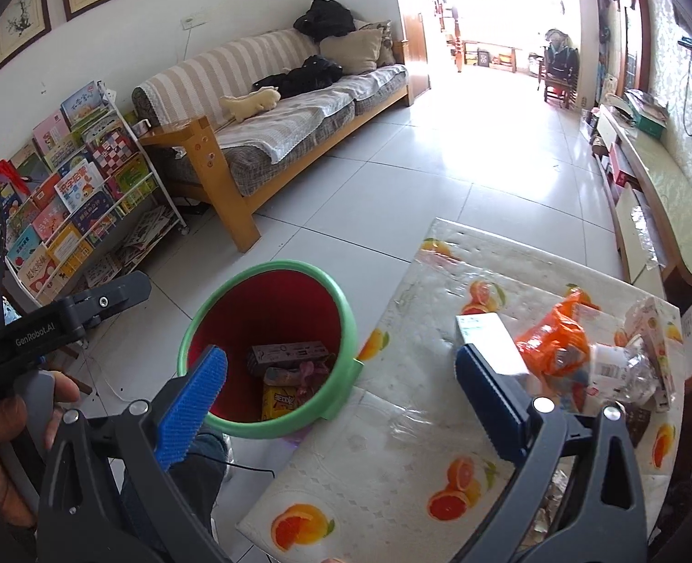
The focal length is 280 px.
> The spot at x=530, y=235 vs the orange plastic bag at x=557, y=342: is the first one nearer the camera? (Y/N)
N
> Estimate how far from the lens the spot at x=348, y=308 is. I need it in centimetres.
33.5 cm
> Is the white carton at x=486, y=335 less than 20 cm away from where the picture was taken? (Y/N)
N
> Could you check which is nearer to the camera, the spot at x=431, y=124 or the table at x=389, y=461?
the table at x=389, y=461
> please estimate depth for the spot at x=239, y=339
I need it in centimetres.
44.6 cm
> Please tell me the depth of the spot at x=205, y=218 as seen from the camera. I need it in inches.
54.7 in
